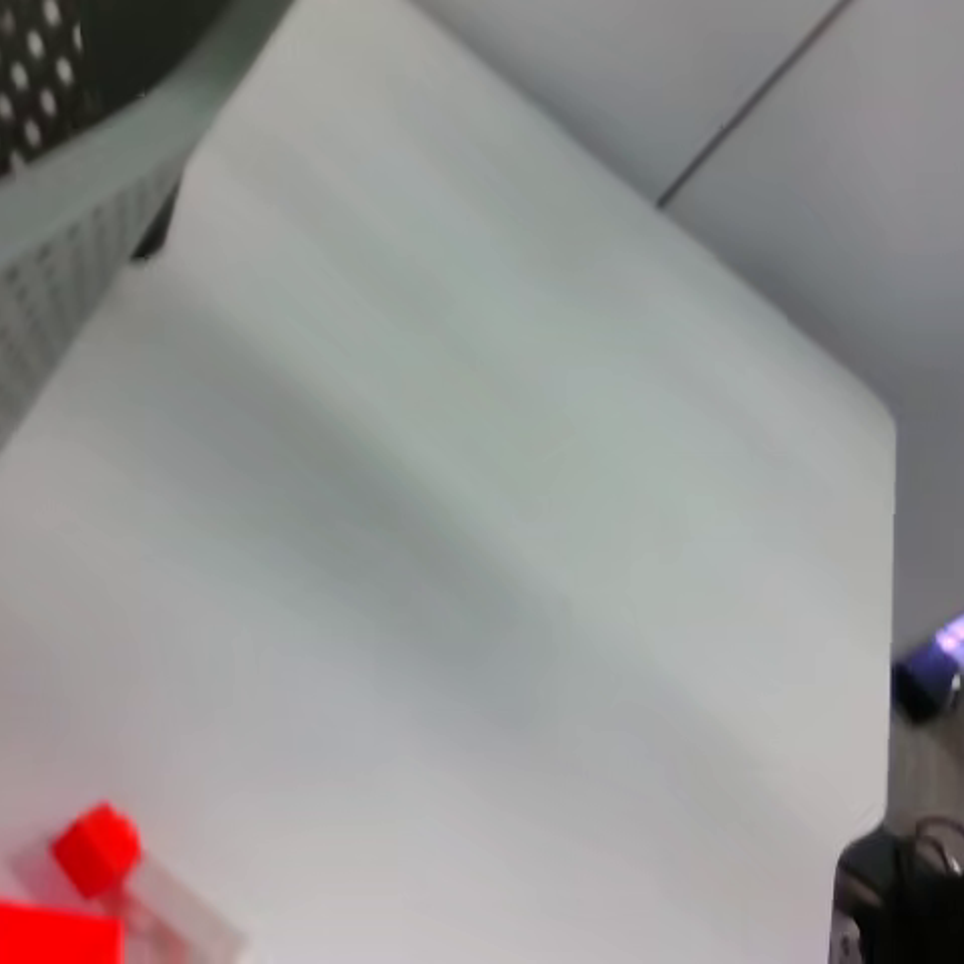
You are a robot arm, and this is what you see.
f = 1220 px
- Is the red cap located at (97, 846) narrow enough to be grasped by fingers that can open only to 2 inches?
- Yep.
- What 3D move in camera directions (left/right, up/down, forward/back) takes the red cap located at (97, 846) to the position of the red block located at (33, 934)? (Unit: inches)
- Left 0.3 inches, down 0.5 inches and back 0.8 inches.
